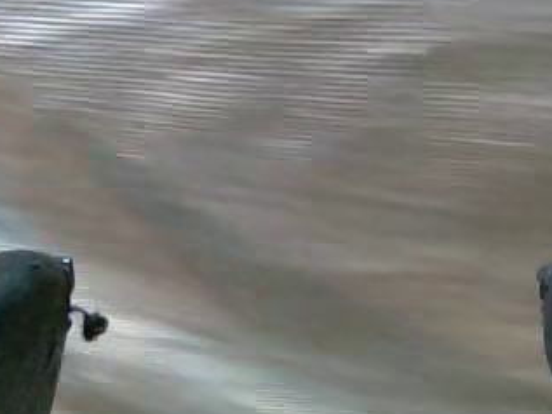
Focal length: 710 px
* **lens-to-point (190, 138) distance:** 19.9 cm
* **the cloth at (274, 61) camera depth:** 17.9 cm
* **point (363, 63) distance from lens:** 17.3 cm
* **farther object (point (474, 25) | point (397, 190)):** point (397, 190)
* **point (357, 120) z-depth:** 18.2 cm
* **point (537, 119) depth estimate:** 17.1 cm
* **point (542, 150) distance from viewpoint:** 17.6 cm
